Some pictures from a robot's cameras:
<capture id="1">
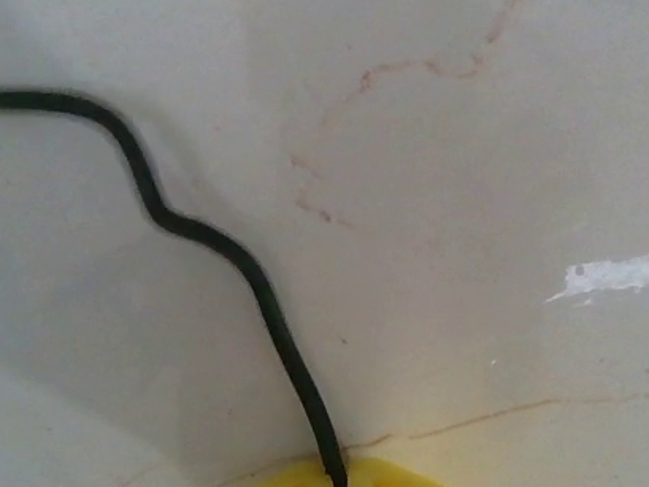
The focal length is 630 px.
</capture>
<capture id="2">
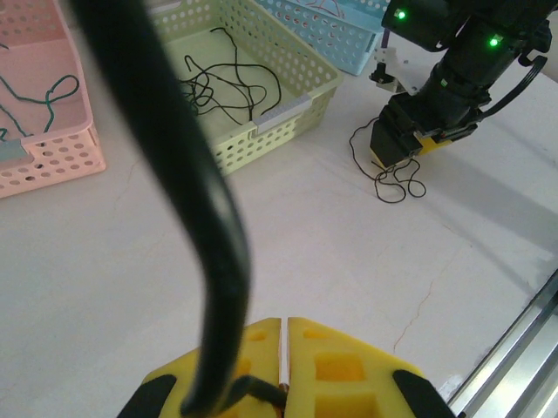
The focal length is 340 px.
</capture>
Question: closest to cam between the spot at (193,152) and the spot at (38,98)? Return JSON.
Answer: {"answer": "spot at (193,152)"}

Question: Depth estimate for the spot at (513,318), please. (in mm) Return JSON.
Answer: {"answer_mm": 371}

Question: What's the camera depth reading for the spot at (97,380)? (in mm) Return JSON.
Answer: {"answer_mm": 295}

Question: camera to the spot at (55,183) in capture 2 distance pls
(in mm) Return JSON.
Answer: {"answer_mm": 377}

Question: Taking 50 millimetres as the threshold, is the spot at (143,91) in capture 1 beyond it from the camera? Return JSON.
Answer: {"answer": true}

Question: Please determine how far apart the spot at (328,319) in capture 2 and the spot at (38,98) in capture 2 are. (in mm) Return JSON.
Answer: {"answer_mm": 456}

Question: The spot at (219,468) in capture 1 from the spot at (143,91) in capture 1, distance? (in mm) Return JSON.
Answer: {"answer_mm": 54}

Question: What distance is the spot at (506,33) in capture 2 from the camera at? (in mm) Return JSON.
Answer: {"answer_mm": 282}

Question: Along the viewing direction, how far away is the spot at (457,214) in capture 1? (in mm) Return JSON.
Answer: {"answer_mm": 80}

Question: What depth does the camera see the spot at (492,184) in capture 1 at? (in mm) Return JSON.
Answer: {"answer_mm": 79}

